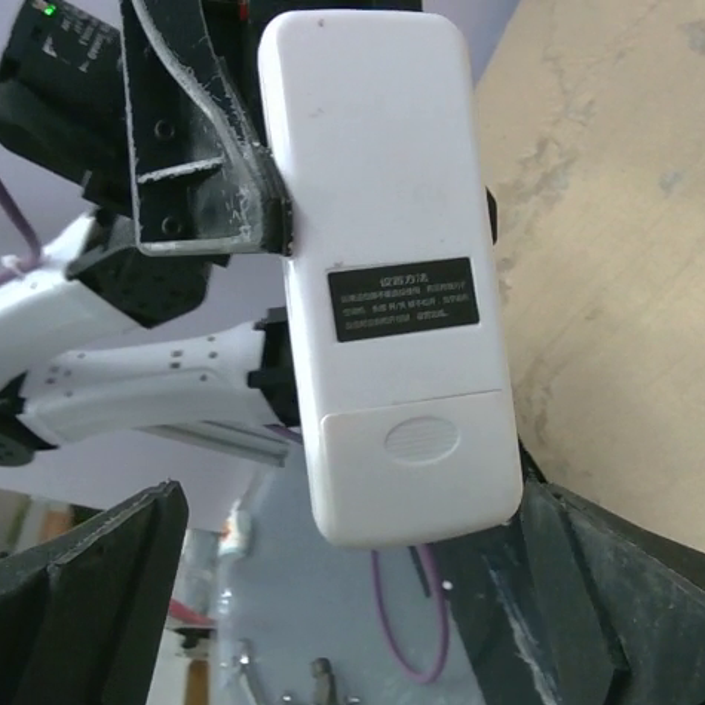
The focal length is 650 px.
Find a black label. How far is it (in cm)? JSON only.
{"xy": [413, 297], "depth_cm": 16.2}
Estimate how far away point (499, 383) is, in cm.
16.4
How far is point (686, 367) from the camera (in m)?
0.32
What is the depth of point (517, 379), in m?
0.45
